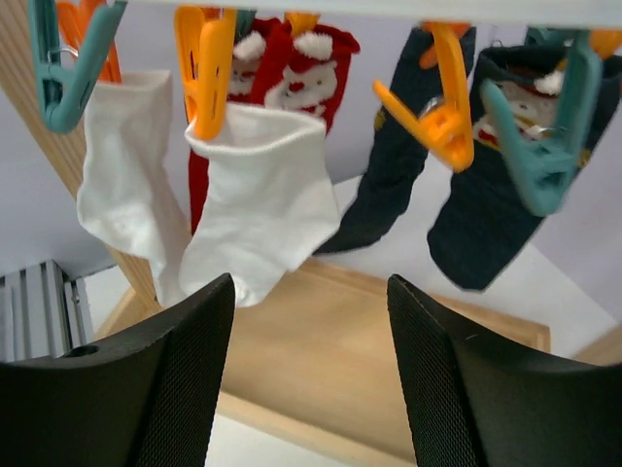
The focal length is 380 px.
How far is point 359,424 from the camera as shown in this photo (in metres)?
0.472

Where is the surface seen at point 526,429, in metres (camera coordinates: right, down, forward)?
(0.033, 0.031, 0.058)

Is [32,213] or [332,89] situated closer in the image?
[332,89]

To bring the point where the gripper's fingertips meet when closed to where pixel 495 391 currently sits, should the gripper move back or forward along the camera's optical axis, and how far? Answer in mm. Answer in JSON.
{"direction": "back", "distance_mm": 88}

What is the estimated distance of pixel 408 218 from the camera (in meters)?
0.695

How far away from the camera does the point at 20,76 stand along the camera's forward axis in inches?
11.61

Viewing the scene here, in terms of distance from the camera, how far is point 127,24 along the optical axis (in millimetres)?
444

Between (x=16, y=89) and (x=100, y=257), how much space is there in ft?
1.399

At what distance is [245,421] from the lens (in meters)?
0.464

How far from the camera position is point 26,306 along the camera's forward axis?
0.571 m

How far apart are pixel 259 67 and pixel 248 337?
1.280 feet

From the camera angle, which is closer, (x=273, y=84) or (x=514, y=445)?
(x=514, y=445)

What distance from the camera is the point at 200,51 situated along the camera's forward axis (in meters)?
0.162

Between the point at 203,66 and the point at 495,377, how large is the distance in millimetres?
158

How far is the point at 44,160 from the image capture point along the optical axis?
51.0 centimetres

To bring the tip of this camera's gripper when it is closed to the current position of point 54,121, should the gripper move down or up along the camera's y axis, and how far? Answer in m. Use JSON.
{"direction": "up", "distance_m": 0.065}

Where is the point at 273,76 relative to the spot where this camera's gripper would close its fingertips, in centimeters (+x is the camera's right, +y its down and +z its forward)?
(-2.5, -12.0, 11.2)

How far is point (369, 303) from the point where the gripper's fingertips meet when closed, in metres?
0.447

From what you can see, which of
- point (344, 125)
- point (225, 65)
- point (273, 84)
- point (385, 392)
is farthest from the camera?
point (344, 125)

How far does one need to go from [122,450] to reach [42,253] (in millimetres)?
669

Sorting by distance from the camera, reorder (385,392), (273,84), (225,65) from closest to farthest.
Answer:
(225,65) < (273,84) < (385,392)

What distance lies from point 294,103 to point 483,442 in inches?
9.99

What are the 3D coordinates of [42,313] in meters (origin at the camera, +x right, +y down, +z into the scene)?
(-0.400, 0.127, 0.565)

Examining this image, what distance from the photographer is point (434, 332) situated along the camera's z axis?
0.092 metres

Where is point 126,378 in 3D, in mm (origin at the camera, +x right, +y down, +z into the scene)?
(-32, 26, 65)

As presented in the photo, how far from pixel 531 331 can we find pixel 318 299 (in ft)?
0.984

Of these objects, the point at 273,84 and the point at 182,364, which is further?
the point at 273,84
